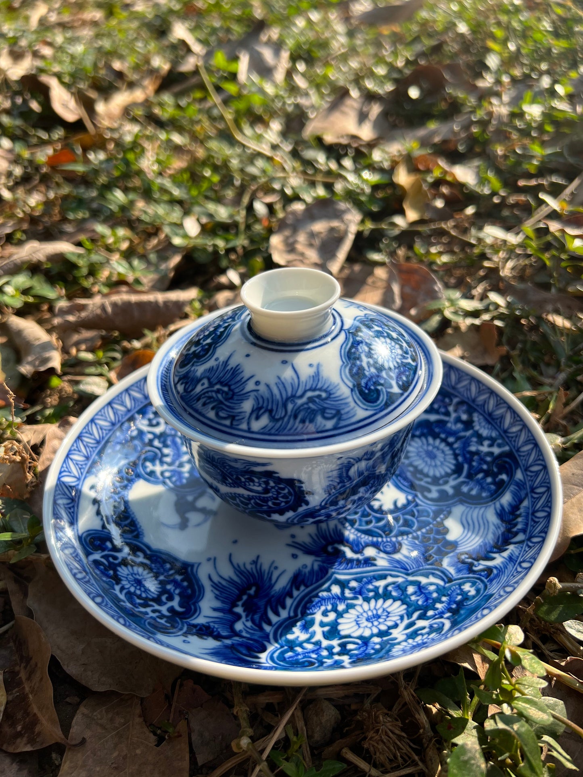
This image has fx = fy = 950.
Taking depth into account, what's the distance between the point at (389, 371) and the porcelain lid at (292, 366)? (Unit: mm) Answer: They're about 33mm apart.
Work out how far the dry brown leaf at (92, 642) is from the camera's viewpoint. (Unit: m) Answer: Around 0.337m.
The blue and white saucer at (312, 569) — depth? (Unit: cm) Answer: It's 33.2cm away.
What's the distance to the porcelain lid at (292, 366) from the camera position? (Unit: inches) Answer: Looks like 12.1in.
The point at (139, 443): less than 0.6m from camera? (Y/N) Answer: Y
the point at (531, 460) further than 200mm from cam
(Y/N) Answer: Y
